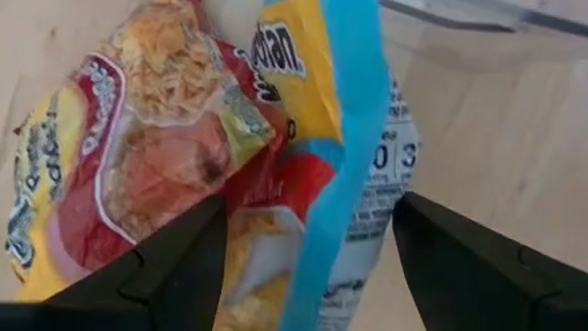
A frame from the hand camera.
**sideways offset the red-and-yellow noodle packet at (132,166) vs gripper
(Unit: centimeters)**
left: 5

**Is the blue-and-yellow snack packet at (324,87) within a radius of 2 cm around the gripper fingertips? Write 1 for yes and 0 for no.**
0

